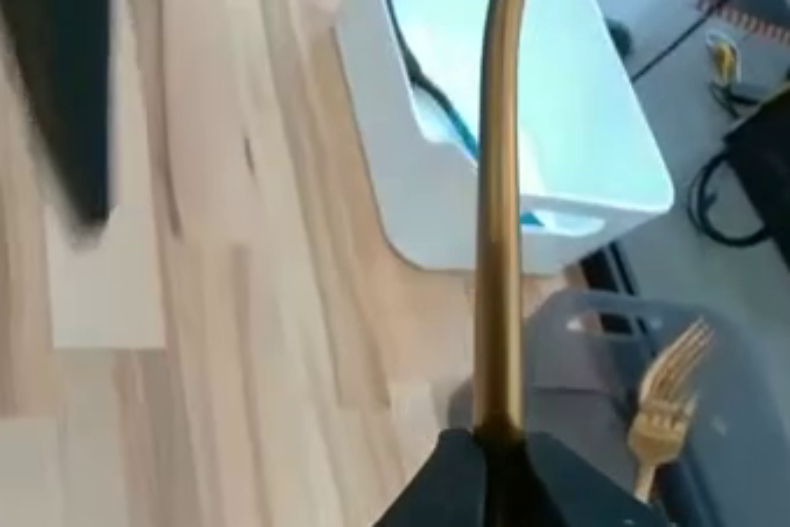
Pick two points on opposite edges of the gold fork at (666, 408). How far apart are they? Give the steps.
True span ≈ 2.5 cm
Endpoints: (638, 402), (692, 415)
Span in the image = √((692 - 638)² + (415 - 402)²) = 56 px
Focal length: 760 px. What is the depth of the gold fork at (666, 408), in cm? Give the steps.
Distance = focal length × true span / span in the image = 760 × 2.5 / 56 = 33.9 cm
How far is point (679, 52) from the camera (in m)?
2.63
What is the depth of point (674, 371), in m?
0.37
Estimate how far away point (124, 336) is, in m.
0.29
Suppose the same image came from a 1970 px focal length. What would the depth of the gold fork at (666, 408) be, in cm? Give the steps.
Distance = focal length × true span / span in the image = 1970 × 2.5 / 56 = 87.9 cm
